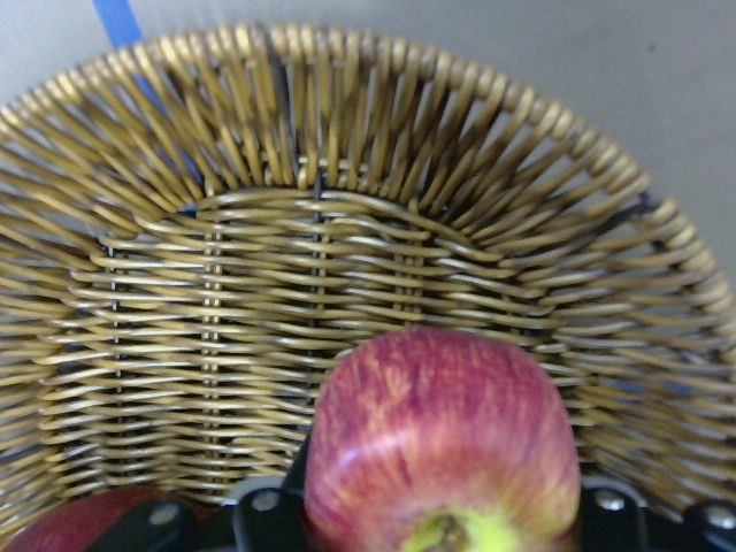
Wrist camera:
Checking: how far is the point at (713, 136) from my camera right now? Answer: About 15.3 centimetres from the camera.
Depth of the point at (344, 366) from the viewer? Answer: The point at (344, 366) sits about 11.8 centimetres away.
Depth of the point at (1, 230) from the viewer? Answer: It's roughly 14.6 centimetres from the lens.
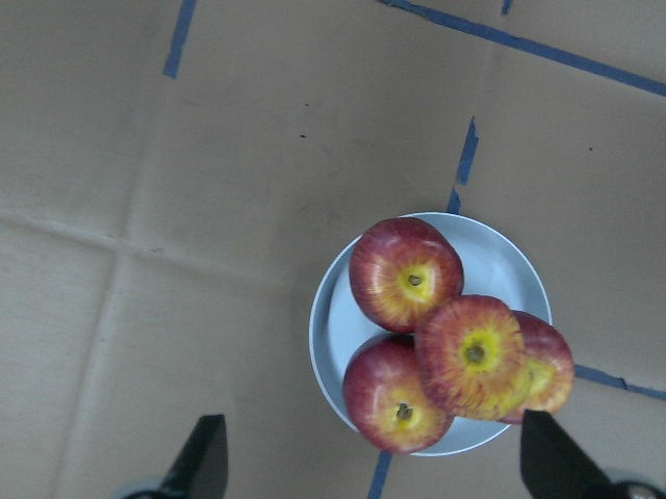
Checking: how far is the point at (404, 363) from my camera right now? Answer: About 31.3 centimetres from the camera.
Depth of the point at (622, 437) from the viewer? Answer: The point at (622, 437) sits about 38.8 centimetres away.
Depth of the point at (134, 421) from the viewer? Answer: It's roughly 36.8 centimetres from the lens.
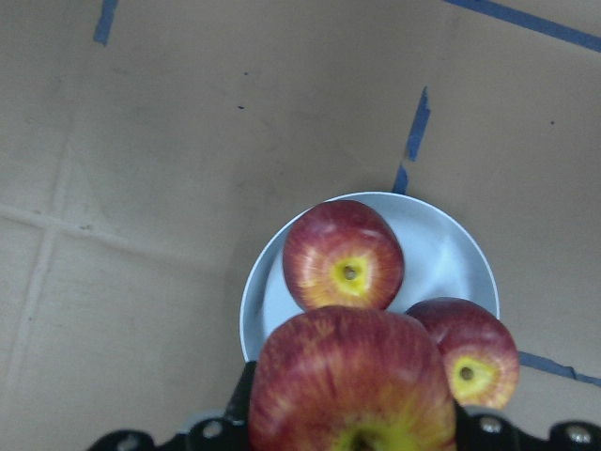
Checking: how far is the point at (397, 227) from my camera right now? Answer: About 30.8 centimetres from the camera.
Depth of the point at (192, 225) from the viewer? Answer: The point at (192, 225) sits about 31.4 centimetres away.
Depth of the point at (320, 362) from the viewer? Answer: It's roughly 11.4 centimetres from the lens.
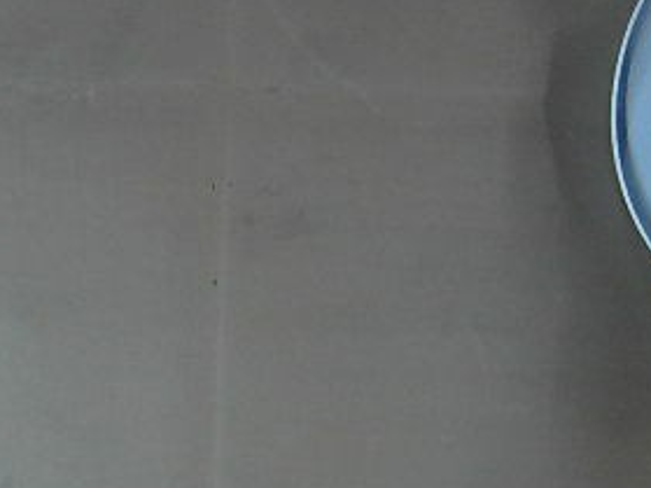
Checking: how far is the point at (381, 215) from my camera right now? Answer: About 44.6 centimetres from the camera.
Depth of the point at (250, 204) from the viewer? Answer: The point at (250, 204) sits about 43.7 centimetres away.
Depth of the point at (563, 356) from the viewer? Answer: It's roughly 45.8 centimetres from the lens.
